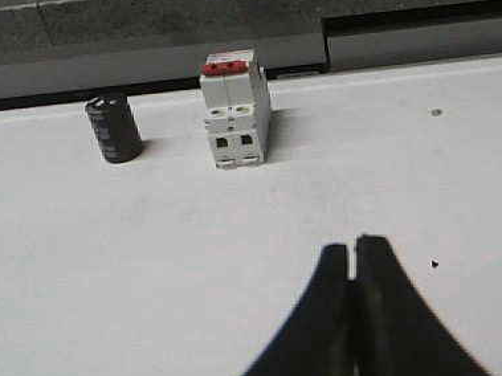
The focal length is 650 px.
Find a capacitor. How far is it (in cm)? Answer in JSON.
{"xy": [115, 130], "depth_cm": 47.8}
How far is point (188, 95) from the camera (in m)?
0.579
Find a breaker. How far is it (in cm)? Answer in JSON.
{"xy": [235, 110], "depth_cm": 45.4}
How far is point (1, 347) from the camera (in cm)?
34.6
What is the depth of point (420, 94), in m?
0.532
